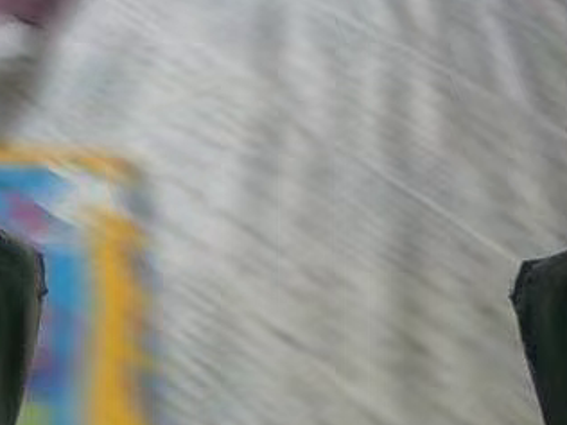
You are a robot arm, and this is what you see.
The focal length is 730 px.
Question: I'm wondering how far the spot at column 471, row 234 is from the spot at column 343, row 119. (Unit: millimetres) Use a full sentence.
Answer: The distance of the spot at column 343, row 119 from the spot at column 471, row 234 is about 93 millimeters.

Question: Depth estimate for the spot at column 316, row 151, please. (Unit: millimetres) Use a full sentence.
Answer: The spot at column 316, row 151 lies at roughly 344 millimeters from the camera.

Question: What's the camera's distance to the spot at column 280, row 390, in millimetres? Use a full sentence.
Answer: The spot at column 280, row 390 appears at a camera distance of 238 millimeters.

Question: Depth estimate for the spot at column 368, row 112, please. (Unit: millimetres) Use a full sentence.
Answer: The estimated depth of the spot at column 368, row 112 from the camera is 375 millimeters.

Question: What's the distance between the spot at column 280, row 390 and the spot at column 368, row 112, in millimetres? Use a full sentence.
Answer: Between the spot at column 280, row 390 and the spot at column 368, row 112, the distance is 180 millimeters.

